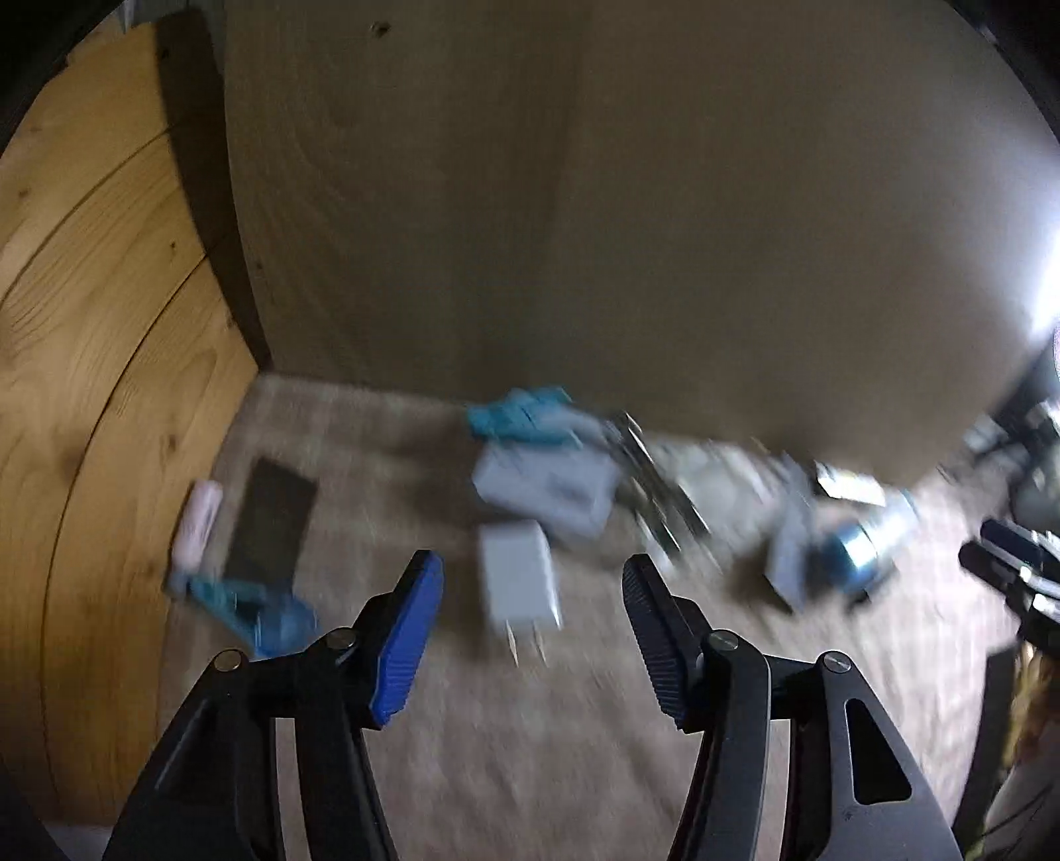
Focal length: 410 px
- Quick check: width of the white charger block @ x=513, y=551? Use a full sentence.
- The width across the white charger block @ x=513, y=551 works out to 3.4cm.
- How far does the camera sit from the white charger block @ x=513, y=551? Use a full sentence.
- The depth of the white charger block @ x=513, y=551 is 19.0cm.
